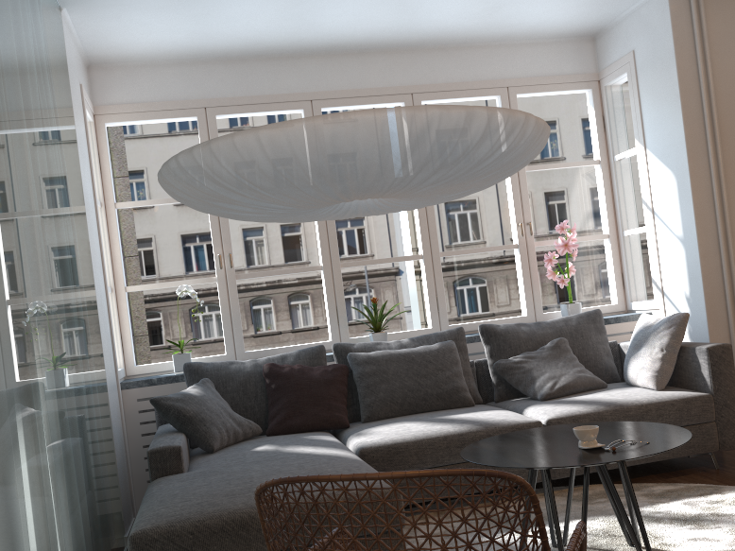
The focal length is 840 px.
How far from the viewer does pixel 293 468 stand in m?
3.44

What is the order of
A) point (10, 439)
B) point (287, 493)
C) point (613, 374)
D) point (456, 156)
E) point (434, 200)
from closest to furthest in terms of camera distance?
point (287, 493), point (10, 439), point (456, 156), point (434, 200), point (613, 374)

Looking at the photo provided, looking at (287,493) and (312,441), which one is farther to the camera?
(312,441)

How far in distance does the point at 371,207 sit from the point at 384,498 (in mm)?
1772

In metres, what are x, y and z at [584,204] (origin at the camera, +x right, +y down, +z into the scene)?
(13.94, -4.54, 53.69)

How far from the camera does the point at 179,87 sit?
5.42 meters

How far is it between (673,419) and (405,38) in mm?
2934

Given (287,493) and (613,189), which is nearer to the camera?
(287,493)

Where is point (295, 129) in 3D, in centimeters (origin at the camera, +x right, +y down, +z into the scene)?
(-21, -43, 250)

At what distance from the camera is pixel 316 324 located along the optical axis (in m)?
59.8

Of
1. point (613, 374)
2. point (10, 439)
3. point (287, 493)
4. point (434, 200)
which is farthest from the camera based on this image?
point (613, 374)

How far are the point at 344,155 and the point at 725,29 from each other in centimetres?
359

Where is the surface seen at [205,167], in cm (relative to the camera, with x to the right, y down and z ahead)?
(-52, -34, 270)

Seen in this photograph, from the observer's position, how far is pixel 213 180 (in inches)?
108

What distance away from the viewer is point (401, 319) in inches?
2304

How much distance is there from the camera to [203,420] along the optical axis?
424 centimetres

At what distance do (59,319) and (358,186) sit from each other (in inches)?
50.5

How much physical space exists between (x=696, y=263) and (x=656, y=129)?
3.00 ft

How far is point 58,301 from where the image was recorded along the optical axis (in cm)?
317

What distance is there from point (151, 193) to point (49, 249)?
2391 inches

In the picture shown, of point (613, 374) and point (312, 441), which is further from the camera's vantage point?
point (613, 374)

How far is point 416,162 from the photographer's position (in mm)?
2658

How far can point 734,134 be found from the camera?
5090mm
